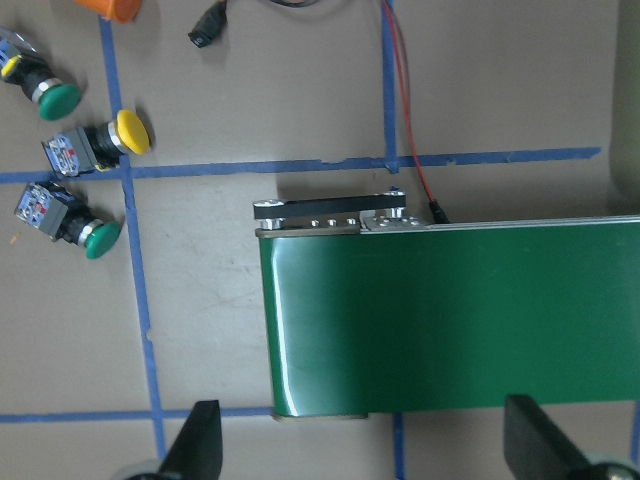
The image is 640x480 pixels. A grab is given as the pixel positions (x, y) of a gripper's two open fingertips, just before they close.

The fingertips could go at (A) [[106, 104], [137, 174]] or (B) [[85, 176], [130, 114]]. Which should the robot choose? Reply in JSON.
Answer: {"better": "A", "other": "too_narrow"}

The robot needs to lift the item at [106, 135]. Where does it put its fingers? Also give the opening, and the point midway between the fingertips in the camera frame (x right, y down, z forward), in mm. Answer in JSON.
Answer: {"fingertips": [[89, 114], [115, 181]], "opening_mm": 61, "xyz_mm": [-195, -82, 410]}

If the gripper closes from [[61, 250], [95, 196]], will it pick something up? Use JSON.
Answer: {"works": true}

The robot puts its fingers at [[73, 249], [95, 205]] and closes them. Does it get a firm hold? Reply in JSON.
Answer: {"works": true}

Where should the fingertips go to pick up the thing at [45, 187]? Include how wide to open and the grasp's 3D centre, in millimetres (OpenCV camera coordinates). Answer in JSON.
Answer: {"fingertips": [[58, 246], [85, 190]], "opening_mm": 59, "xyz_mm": [-228, -21, 422]}

